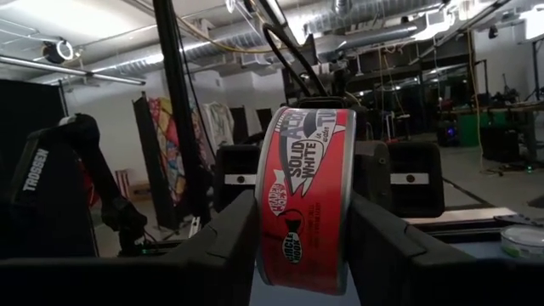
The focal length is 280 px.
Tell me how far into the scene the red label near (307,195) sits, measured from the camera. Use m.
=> 0.092 m or so.
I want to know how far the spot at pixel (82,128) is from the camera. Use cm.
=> The spot at pixel (82,128) sits about 69.9 cm away.
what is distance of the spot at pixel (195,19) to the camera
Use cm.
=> I'd estimate 382.3 cm.
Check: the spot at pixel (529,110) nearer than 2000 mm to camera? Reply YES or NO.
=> NO.
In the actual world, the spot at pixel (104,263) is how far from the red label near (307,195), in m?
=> Estimated: 0.065 m.
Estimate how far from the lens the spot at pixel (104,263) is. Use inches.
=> About 1.4 in.
